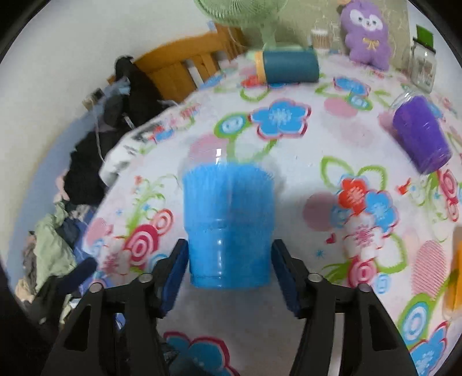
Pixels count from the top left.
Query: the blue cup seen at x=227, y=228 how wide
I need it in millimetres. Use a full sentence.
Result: In reality, the blue cup seen at x=227, y=228 is 55 mm wide.
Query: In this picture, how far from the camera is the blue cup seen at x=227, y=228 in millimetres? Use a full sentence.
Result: The blue cup seen at x=227, y=228 is at a depth of 93 mm.
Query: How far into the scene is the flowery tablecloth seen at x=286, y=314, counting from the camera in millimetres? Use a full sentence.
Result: The scene depth at the flowery tablecloth seen at x=286, y=314 is 105 mm.
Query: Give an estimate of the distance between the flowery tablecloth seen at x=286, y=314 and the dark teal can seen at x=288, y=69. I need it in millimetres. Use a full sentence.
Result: A string stretched from the flowery tablecloth seen at x=286, y=314 to the dark teal can seen at x=288, y=69 would measure 329 mm.
